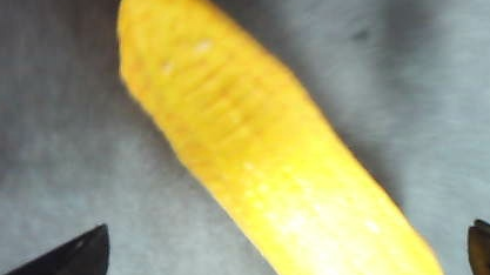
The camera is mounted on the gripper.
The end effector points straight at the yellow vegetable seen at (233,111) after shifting 0.01 metres to the left and 0.03 metres up.
